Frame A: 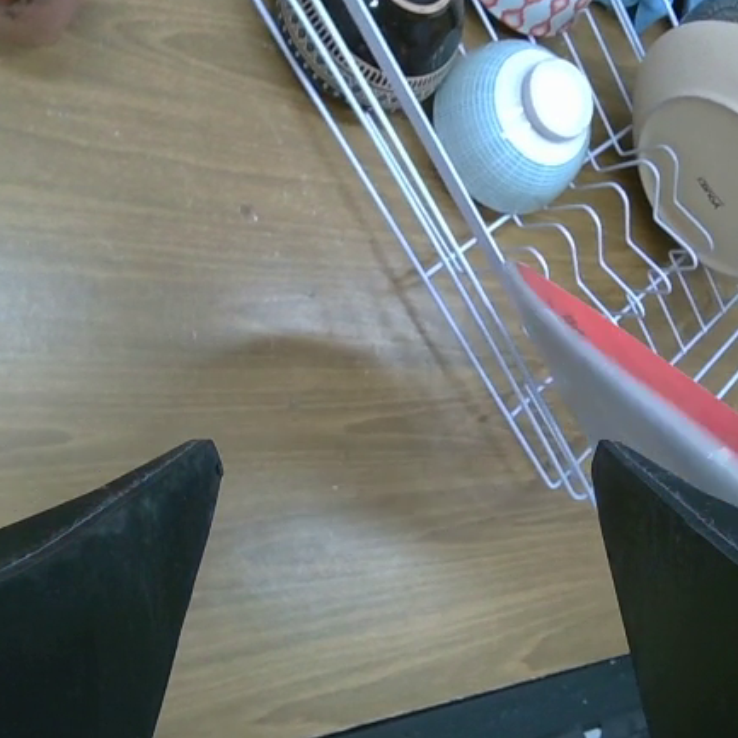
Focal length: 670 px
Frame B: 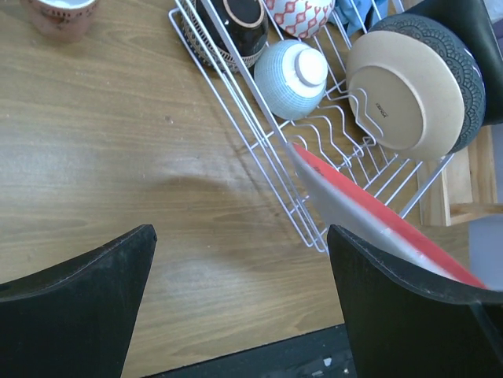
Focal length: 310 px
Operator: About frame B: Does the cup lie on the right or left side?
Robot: left
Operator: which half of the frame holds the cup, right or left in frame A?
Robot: left
